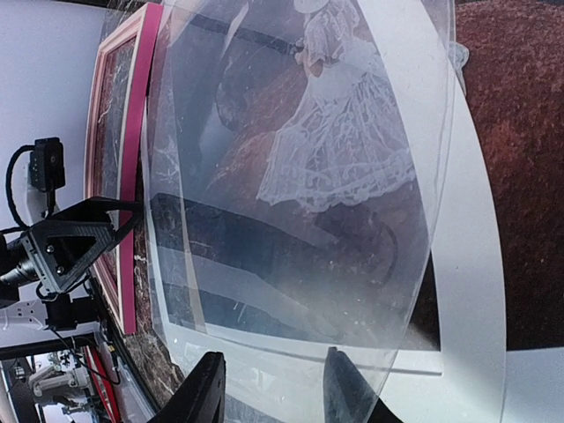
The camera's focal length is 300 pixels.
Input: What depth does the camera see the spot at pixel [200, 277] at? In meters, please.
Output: 0.220 m
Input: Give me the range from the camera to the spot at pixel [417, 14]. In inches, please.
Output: 3.5 in
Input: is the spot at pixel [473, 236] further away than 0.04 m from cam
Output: yes
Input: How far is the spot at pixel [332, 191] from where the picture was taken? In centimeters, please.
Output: 12.8 cm
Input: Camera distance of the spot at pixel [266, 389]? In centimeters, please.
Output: 17.1 cm
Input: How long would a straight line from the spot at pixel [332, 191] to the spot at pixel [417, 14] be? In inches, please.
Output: 3.3 in
